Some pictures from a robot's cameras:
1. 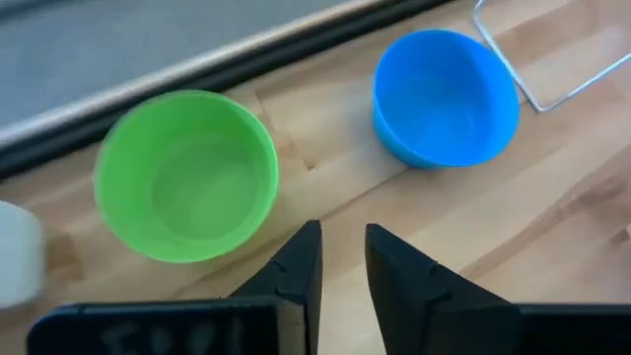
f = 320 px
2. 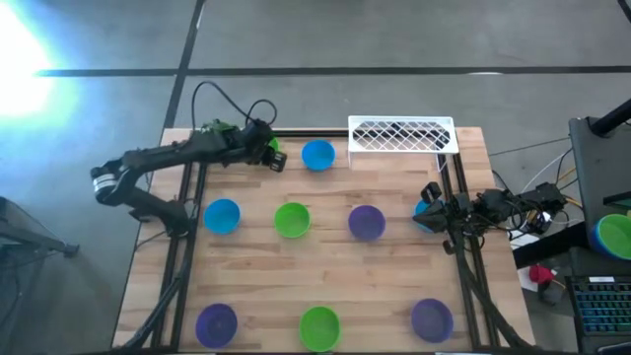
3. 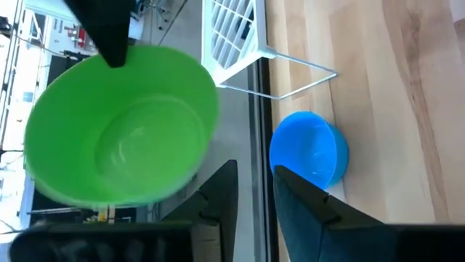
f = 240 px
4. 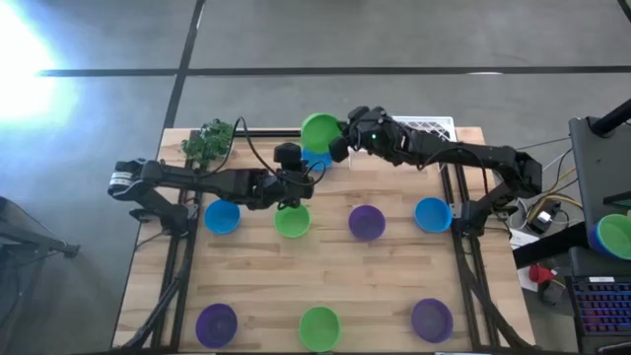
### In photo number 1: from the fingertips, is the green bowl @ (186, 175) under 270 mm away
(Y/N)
Y

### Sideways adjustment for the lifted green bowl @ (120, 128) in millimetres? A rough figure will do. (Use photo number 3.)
103 to the left

